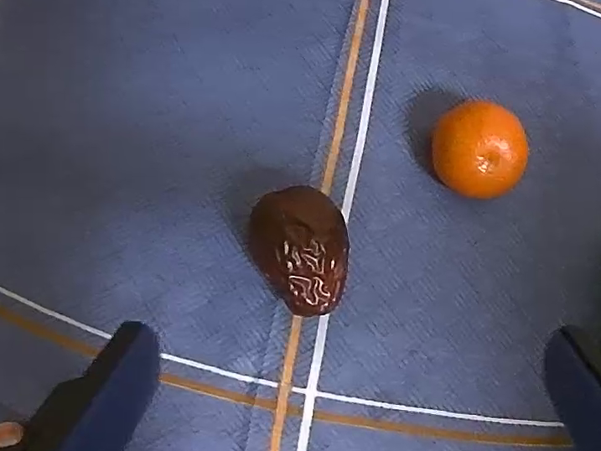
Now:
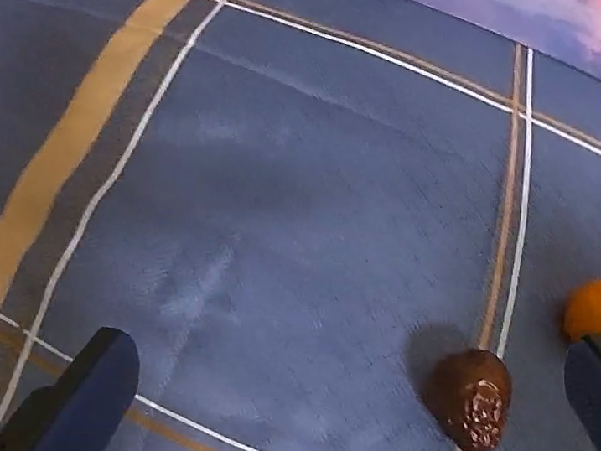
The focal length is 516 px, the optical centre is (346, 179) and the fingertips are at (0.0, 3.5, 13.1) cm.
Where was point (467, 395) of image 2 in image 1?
[277, 239]
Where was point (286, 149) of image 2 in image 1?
[108, 8]
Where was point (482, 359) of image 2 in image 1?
[300, 195]
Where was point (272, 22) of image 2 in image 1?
out of view
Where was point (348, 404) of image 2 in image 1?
[162, 261]
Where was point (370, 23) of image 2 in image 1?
out of view
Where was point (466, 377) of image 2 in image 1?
[277, 217]
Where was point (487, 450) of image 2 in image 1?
[323, 311]
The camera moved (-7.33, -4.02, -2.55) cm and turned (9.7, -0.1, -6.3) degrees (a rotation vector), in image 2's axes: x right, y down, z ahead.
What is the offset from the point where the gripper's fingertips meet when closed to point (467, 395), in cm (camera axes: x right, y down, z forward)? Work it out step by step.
In image 1: (277, 239)
Lens distortion: large, but it has little effect on this depth
Without the rotation = (277, 239) rotated by (-9.7, 0.1, 6.3) degrees = (264, 322)
Parallax in x = 264 - 467 = -203 px
Pixels from centre = 264 - 346 = -82 px
Depth = (focal length * move right - pixels from centre * move ahead) / parallax = (516 * (-7.33) - (-82) * (-2.55)) / (-203) = (-3782.28 - 209.1) / (-203) = -3991.38 / (-203) = 19.7 cm
Right of the camera: about 5.0 cm
Down from the camera: about 9.0 cm
From the fingertips = (right, down, depth) - fingertips = (5.0, 9.0, 19.7) - (0.0, 3.5, 13.1) = (5.0, 5.5, 6.6) cm
Between the fingers? no
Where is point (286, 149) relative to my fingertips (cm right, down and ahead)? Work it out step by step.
In image 1: (108, 8)
Lens distortion: too large to triangulate
Estimated depth: about 25.4 cm
Right of the camera = (x - centre x) * depth / focal length = (286 - 346) * 25.4 / 516 = -3.0 cm
Down from the camera = (y - centre y) * depth / focal length = (149 - 179) * 25.4 / 516 = -1.5 cm
From the fingertips = (right, down, depth) - fingertips = (-3.0, -1.5, 25.4) - (0.0, 3.5, 13.1) = (-3.0, -5.0, 12.3) cm
Between the fingers? no
